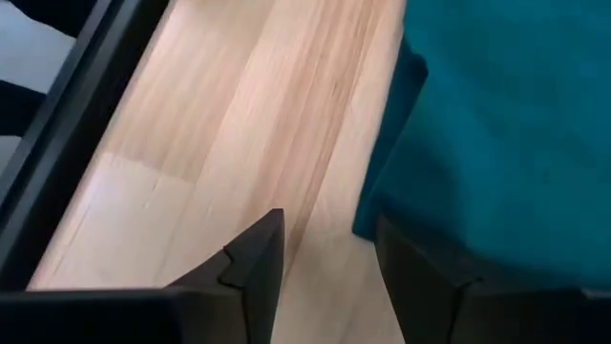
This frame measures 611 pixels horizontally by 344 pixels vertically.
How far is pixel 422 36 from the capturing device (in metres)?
0.124

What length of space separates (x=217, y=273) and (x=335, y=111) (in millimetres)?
82

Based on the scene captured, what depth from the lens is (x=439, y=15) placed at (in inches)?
4.90

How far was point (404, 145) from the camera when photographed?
0.115 meters

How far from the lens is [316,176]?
0.120 metres

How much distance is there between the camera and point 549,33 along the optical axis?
11.8cm

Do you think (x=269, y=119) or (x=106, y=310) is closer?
(x=106, y=310)

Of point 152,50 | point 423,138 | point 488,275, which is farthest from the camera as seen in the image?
point 152,50

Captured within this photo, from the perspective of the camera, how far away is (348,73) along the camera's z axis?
0.420 ft

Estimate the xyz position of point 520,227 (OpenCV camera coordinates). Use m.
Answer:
(0.075, 0.019, 0.107)

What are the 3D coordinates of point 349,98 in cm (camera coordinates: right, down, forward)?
(1.8, -3.0, 12.6)

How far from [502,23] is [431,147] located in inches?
2.31

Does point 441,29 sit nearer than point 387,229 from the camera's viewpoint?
No

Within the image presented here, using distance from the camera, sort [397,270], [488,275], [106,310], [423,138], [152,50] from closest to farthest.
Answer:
1. [106,310]
2. [488,275]
3. [397,270]
4. [423,138]
5. [152,50]

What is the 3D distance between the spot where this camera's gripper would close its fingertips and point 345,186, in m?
0.016

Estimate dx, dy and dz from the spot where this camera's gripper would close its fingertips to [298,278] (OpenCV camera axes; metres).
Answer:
(-0.013, 0.020, 0.003)

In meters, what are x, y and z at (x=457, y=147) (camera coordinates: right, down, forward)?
(0.055, -0.009, 0.112)

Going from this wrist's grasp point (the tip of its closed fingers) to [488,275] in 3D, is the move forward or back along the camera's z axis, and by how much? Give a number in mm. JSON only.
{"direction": "back", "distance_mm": 46}

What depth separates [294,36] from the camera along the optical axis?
0.133 meters

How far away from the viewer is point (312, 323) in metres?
0.108

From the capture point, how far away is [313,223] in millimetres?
116

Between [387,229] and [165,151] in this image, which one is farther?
[165,151]

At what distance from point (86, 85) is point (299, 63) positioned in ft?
0.300

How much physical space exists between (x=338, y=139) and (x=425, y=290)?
65 millimetres

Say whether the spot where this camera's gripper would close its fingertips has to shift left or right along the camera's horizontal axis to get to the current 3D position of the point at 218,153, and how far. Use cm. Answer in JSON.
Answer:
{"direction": "left", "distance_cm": 4.5}

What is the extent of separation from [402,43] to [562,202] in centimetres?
8.3

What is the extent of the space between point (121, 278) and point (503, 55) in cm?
16.9
